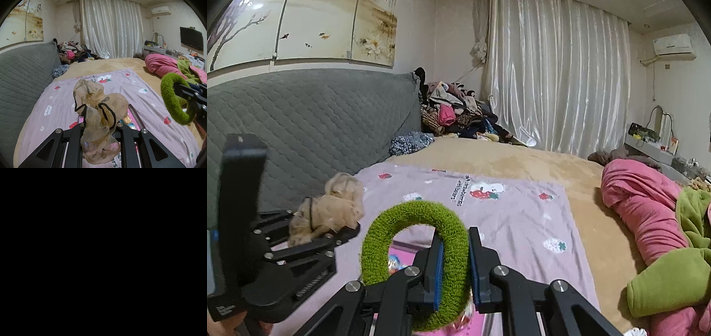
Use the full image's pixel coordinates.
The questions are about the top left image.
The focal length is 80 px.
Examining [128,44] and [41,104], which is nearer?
[41,104]

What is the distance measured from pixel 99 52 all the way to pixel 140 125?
2283 mm

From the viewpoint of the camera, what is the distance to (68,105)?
49.6cm

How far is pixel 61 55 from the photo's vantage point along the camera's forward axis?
1.44m

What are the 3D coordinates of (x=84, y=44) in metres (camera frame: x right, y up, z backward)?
(-0.547, 1.343, -2.120)

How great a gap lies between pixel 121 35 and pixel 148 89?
236.8 centimetres

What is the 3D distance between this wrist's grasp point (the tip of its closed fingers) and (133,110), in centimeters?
33.7

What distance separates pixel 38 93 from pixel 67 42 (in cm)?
151.4

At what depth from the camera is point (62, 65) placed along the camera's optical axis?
1.25m

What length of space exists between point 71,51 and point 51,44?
0.49 metres

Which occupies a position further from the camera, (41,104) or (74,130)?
(41,104)

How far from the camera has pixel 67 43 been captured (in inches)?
61.51

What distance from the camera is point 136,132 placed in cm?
6.8

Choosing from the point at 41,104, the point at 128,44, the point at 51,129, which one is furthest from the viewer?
the point at 128,44

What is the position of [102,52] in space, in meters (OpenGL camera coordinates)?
(-0.001, 1.075, -2.215)

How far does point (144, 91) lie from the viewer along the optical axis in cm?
54.7

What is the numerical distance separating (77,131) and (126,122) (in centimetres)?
33.3

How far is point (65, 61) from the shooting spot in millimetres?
1450

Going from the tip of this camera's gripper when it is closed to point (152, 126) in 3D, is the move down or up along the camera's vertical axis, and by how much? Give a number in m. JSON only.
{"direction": "down", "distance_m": 0.157}

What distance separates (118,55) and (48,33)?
2.21 m

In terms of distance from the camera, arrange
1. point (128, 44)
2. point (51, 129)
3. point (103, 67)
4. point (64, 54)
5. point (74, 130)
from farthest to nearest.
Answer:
1. point (128, 44)
2. point (64, 54)
3. point (103, 67)
4. point (51, 129)
5. point (74, 130)

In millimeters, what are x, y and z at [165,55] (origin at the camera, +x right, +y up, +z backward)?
(736, 385, -656)

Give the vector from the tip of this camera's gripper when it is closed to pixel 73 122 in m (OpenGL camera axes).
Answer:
(-0.157, -0.149, -0.261)

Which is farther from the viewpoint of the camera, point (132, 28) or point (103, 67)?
point (132, 28)

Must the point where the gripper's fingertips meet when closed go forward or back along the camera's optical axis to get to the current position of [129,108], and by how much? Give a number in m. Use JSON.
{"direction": "forward", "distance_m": 0.308}

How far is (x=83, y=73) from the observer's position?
3.229 ft

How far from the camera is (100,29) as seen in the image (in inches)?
75.68
